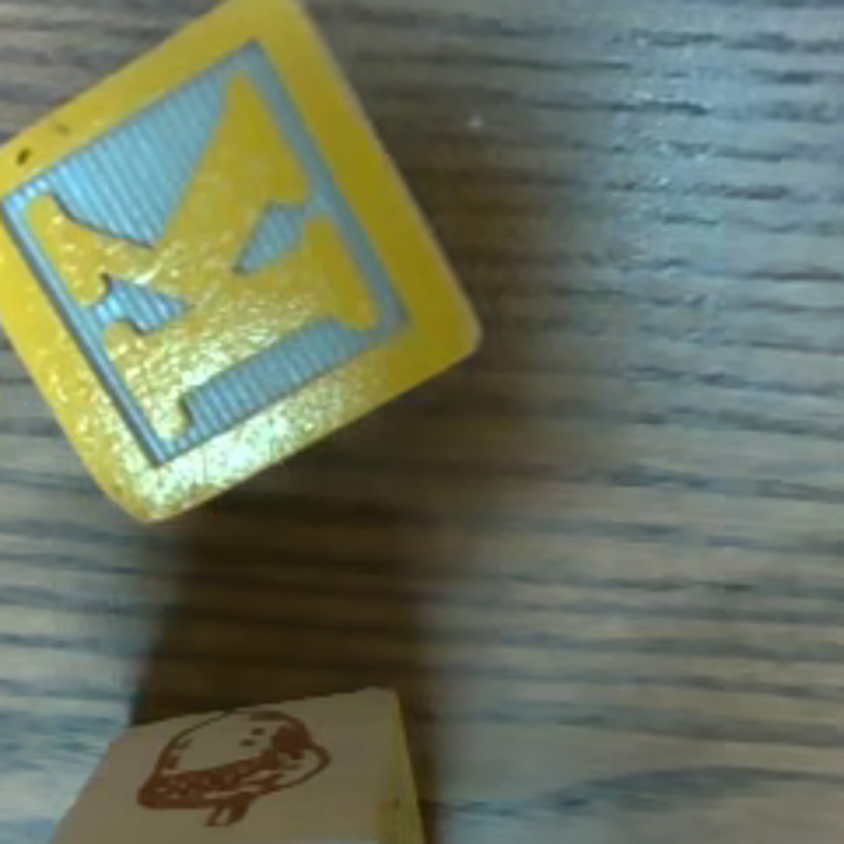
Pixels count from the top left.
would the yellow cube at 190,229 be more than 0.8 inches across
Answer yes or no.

yes

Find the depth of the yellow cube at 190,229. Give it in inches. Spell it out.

three inches

